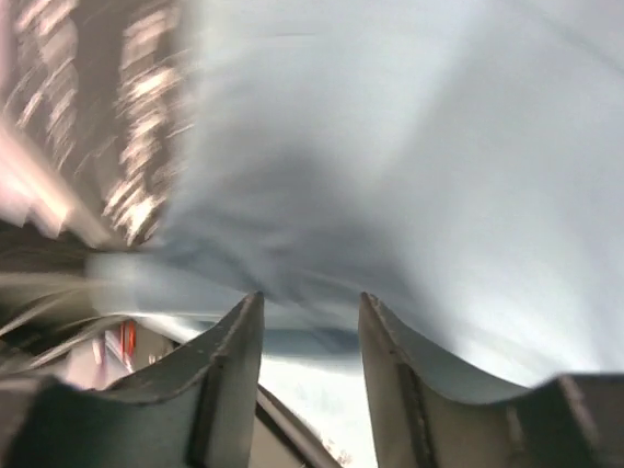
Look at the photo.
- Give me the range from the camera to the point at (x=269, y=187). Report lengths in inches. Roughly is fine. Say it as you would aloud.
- Eleven inches
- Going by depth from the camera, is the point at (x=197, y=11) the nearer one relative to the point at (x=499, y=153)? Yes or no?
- No
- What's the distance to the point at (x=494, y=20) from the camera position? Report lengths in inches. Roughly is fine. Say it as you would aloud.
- Seven inches
